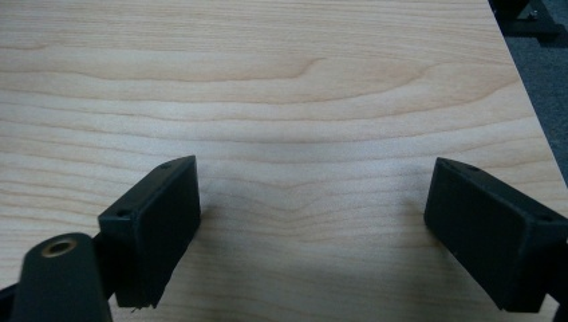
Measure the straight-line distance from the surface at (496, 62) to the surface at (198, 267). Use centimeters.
16 centimeters
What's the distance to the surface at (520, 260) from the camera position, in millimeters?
60 millimeters
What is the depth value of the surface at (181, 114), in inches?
5 inches
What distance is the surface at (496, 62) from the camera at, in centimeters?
14 centimeters
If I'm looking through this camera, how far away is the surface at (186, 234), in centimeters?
8 centimeters
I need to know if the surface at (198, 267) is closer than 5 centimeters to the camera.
No
